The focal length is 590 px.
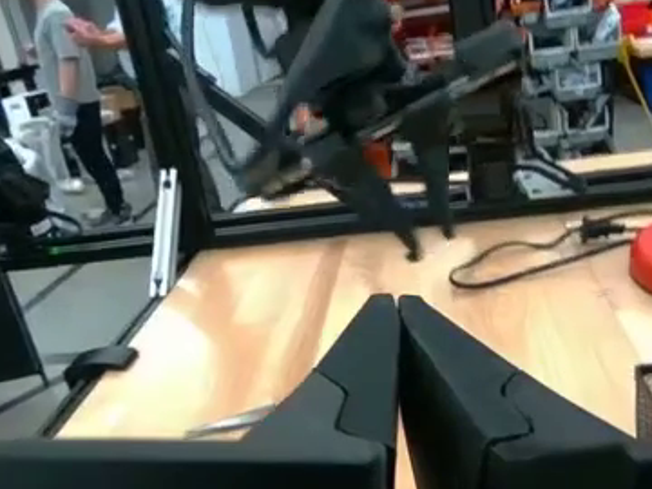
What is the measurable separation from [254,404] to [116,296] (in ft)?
7.666

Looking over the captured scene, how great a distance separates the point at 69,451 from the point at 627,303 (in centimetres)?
49.2

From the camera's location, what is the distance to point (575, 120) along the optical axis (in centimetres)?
206.4

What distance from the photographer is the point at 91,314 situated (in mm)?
2455

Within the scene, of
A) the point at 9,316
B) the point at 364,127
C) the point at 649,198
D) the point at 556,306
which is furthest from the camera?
the point at 9,316

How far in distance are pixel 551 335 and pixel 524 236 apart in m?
0.178

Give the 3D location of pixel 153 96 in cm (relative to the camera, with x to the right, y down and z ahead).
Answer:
(-18.9, -16.2, 63.7)

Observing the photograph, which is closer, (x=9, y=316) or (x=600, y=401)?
(x=600, y=401)

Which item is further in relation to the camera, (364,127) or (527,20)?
(527,20)

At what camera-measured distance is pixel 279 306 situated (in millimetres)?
553

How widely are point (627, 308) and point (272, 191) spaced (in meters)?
0.291

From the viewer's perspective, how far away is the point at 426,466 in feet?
0.277

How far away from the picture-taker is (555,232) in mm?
588

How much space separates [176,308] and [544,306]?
0.343 metres

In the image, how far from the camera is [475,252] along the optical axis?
58.3cm

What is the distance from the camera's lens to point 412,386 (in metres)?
0.089

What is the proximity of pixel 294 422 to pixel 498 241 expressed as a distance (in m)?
0.561

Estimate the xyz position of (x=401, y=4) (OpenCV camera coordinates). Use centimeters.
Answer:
(27.7, -88.2, 210.8)

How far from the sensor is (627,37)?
1.985 metres

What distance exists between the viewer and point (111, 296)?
102.46 inches

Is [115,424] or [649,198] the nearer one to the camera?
[115,424]

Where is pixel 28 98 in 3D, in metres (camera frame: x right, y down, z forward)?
(-1.983, -0.974, 3.882)

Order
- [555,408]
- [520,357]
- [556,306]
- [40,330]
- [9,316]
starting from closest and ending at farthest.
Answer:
[555,408]
[520,357]
[556,306]
[9,316]
[40,330]
